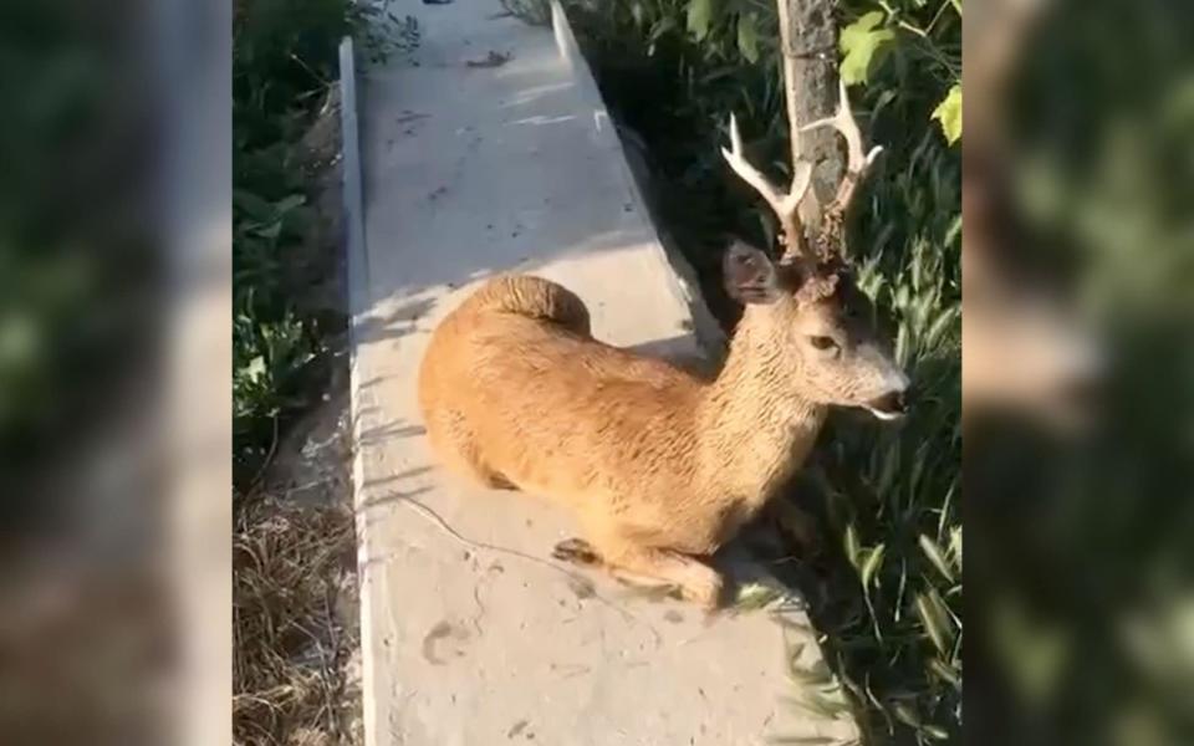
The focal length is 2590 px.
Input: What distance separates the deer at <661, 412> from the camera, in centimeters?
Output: 360.8 cm
